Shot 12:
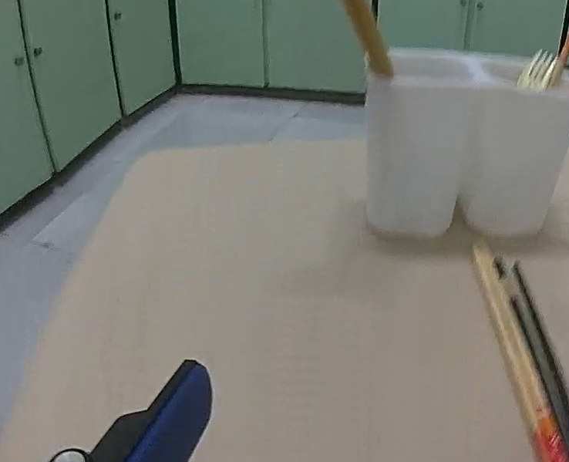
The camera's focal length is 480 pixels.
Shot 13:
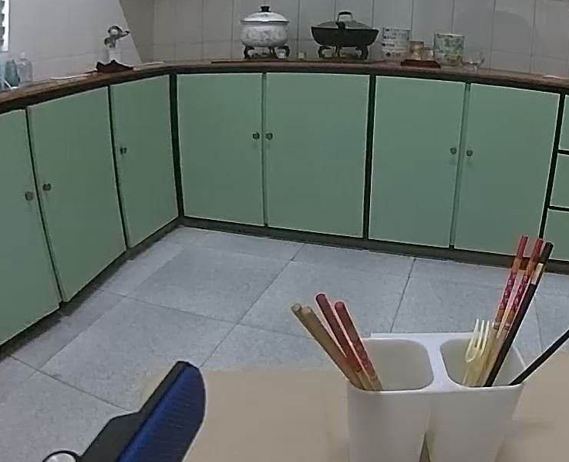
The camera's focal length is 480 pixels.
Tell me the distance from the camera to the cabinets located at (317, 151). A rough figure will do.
The estimated depth of the cabinets located at (317, 151) from the camera is 193cm.
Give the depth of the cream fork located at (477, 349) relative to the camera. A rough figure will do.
The camera is separated from the cream fork located at (477, 349) by 39cm.
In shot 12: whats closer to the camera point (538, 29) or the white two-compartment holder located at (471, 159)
Comparing point (538, 29) and the white two-compartment holder located at (471, 159), the smaller distance from the camera belongs to the white two-compartment holder located at (471, 159).
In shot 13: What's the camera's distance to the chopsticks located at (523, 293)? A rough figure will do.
The chopsticks located at (523, 293) have a depth from the camera of 38cm.
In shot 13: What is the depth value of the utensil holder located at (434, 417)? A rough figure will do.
Looking through the camera, the utensil holder located at (434, 417) is about 35cm away.
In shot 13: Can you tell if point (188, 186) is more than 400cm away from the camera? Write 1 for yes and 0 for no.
0
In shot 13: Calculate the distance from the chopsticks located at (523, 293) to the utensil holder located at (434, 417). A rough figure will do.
The chopsticks located at (523, 293) and the utensil holder located at (434, 417) are 14cm apart.
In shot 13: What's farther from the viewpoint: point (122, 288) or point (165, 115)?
Of point (122, 288) and point (165, 115), the camera is farther from point (165, 115).
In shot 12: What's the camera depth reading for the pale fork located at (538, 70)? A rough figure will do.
The pale fork located at (538, 70) lies at roughly 30cm from the camera.
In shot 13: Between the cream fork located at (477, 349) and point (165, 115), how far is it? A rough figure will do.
The straight-line distance between point (165, 115) and the cream fork located at (477, 349) is 195cm.
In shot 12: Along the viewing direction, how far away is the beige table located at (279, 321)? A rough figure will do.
The camera sees the beige table located at (279, 321) at a depth of 28cm.
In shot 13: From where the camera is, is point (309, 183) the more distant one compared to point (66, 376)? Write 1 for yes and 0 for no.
1
